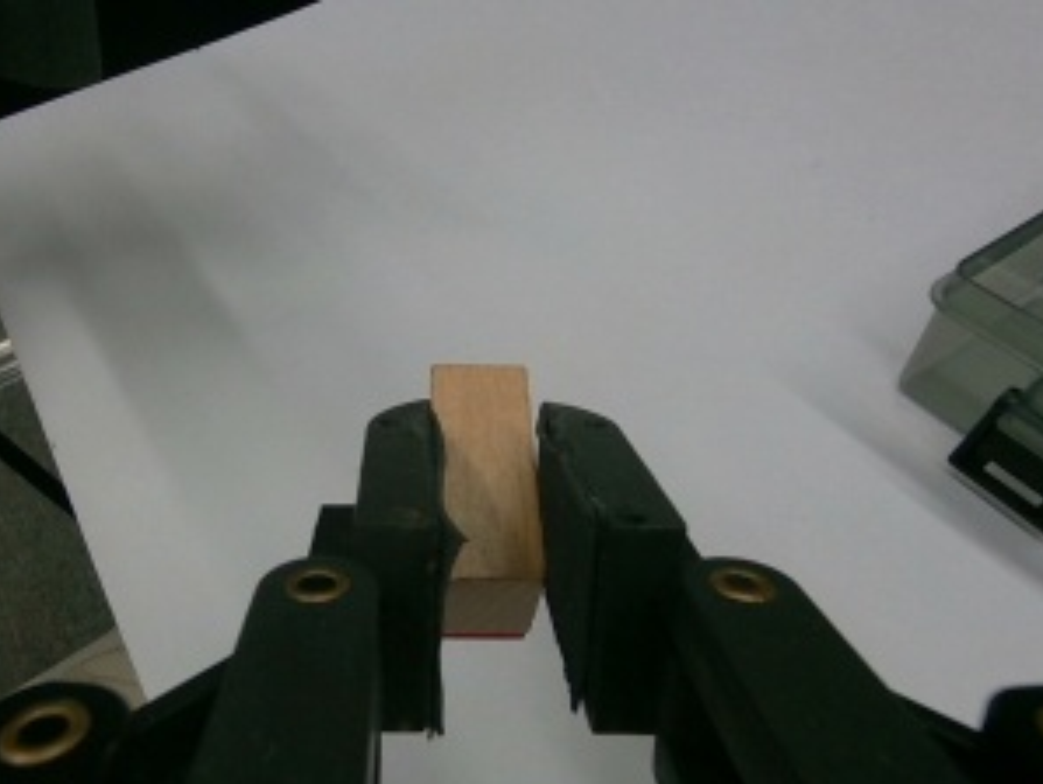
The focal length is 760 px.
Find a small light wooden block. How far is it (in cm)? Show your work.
Pixel: (481, 397)
Opposite edges: (480, 366), (497, 635)
Size in pixels = sqrt((497 - 480)^2 + (635 - 366)^2) = 270 px
Actual size ≈ 3.4 cm
Distance from the camera = focal length * actual size / size in pixels = 760 * 3.4 / 270 = 9.6 cm
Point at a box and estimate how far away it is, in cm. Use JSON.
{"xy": [1034, 369], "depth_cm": 16.2}
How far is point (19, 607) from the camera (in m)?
1.021
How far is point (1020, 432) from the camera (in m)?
0.166
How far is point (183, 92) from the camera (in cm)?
34.6
